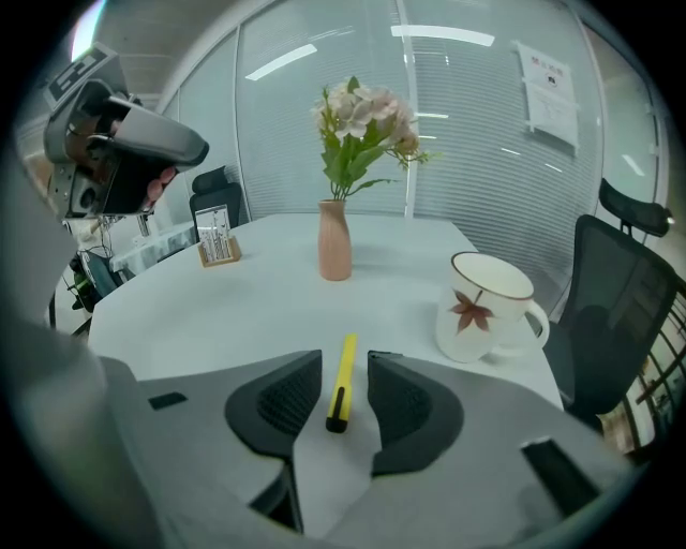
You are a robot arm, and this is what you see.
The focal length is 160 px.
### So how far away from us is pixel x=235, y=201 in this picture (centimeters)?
100.3 centimetres

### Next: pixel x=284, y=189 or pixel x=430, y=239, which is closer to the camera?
pixel x=430, y=239

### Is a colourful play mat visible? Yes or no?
no

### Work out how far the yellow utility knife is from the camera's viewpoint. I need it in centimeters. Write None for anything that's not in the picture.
12.8 centimetres

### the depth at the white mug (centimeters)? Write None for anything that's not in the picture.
9.1 centimetres

